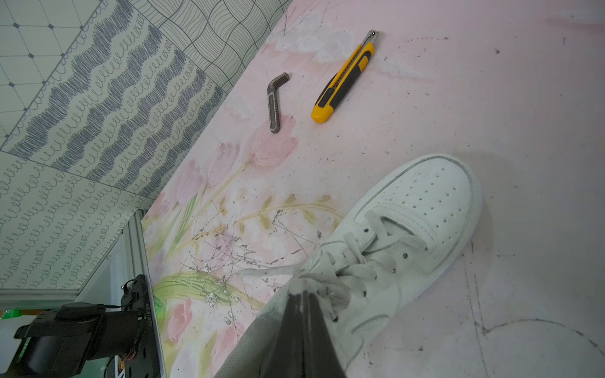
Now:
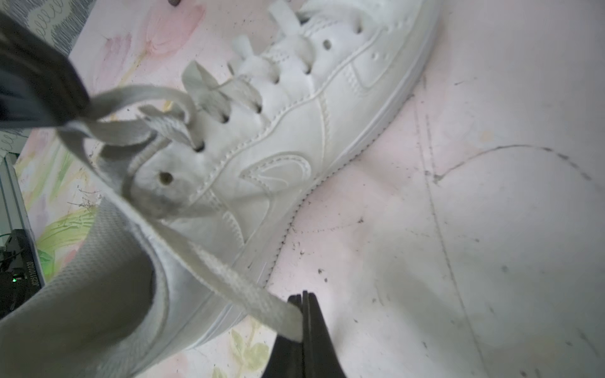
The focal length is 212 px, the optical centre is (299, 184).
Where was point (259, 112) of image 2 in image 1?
[364, 296]
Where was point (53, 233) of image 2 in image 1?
[167, 285]
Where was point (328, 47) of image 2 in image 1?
[405, 257]
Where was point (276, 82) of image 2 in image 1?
[375, 279]
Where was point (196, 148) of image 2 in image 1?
[333, 320]
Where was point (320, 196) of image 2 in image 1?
hidden
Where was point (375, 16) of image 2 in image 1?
[434, 235]
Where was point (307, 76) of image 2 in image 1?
[392, 274]
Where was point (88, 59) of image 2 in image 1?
[205, 154]
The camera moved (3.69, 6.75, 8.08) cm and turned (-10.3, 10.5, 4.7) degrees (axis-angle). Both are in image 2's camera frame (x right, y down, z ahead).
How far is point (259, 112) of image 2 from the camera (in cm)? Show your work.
Same point in image 1: (364, 296)
Lens distortion: small, but non-square pixels can throw off triangulation
Depth: about 8.4 cm
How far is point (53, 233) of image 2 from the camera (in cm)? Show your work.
Same point in image 1: (167, 285)
Lens distortion: small, but non-square pixels can throw off triangulation
Depth: about 30.1 cm
